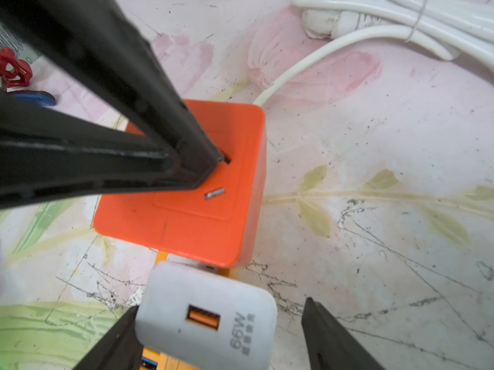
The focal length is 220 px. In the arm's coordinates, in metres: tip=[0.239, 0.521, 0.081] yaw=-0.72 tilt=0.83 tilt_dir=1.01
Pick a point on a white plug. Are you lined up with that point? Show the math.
White plug: at (206, 316)
Spot straight below the gripper: (223, 317)
Offset right in the image ≈ -0.003 m
Offset up in the image ≈ 0.002 m
Image right, in the arm's axes = (cos(yaw), sin(yaw)) = (cos(-0.72), sin(-0.72)) = (0.752, -0.659)
Image up, in the arm's axes = (-sin(yaw), cos(yaw)) = (0.659, 0.752)
Move = offset right · image right + offset up · image up = -0.003 · (0.752, -0.659) + 0.002 · (0.659, 0.752) = (-0.001, 0.003) m
New position = tip + move = (0.239, 0.521) + (-0.001, 0.003) = (0.238, 0.524) m
Distance to move = √((-0.001)² + 0.003²) = 0.003 m
Lined up (within 0.02 m)? 0.003 < 0.02, so yes
